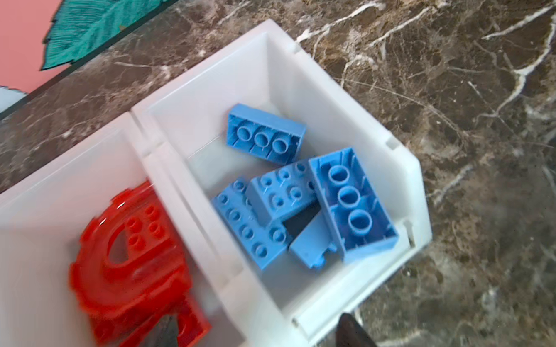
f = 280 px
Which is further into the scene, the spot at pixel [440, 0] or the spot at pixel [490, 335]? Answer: the spot at pixel [440, 0]
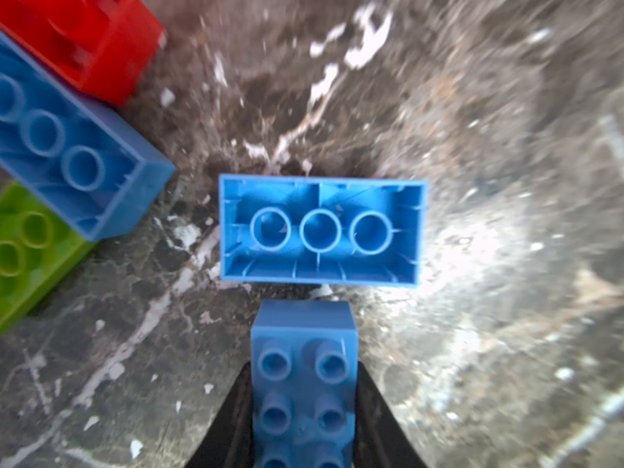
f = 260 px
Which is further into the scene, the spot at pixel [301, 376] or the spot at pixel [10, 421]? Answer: the spot at pixel [10, 421]
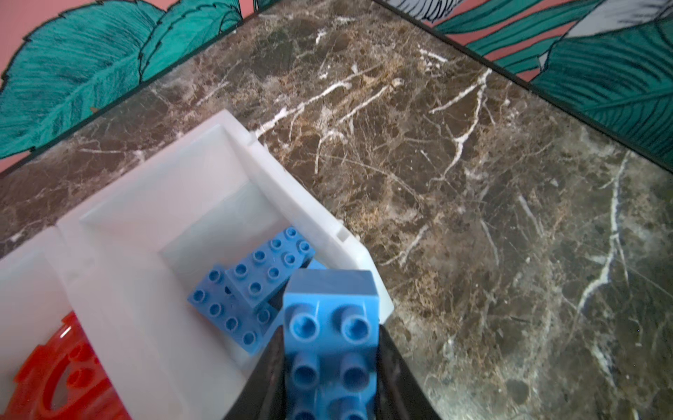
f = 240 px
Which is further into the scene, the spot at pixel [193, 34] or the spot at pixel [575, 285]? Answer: the spot at pixel [193, 34]
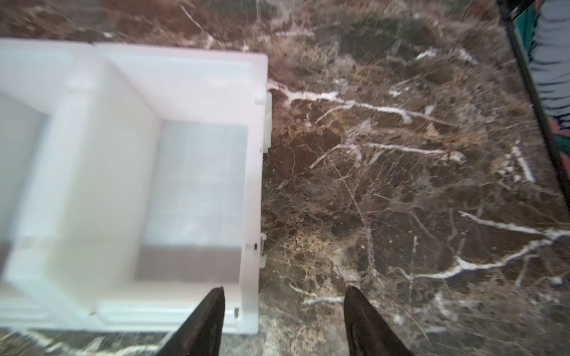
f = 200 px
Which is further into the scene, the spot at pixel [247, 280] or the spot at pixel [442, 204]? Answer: the spot at pixel [442, 204]
